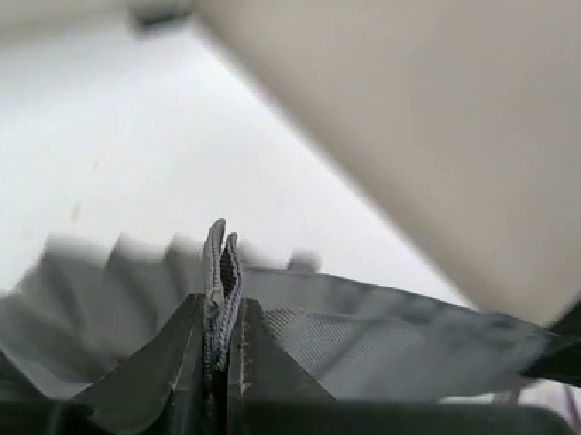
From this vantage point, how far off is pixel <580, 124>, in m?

0.667

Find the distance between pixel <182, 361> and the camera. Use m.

0.094

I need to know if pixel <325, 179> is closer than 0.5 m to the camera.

No.

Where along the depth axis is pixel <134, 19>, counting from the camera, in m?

0.729

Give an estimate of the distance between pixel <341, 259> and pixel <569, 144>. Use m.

0.297

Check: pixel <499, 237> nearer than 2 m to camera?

Yes.

